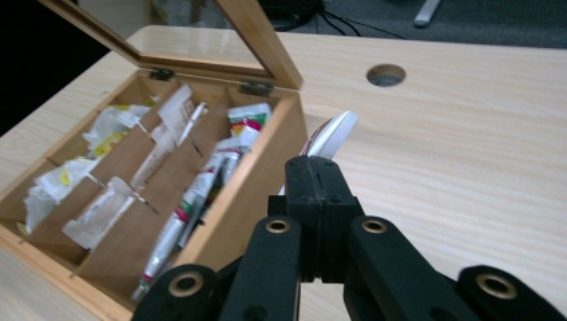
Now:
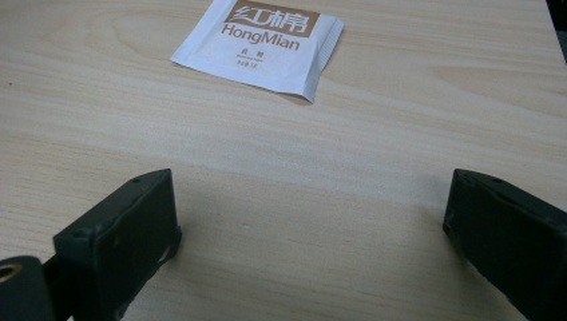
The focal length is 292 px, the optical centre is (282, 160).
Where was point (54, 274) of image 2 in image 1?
on the gripper
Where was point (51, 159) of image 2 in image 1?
out of view
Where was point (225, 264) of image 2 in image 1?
out of view
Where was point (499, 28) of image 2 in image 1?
out of view
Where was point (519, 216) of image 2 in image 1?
on the gripper
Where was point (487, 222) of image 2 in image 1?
on the gripper
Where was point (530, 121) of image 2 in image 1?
out of view
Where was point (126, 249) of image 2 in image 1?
on the gripper
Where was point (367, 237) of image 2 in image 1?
out of view
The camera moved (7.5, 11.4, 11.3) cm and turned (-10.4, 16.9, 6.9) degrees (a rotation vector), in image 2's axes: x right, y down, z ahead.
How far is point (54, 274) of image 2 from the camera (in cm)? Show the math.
In image 1: it moves with the camera, so can't triangulate
Estimated depth ≈ 5.3 cm
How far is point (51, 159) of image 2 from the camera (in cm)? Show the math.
In image 1: out of view, so can't triangulate
Estimated depth ≈ 11.1 cm
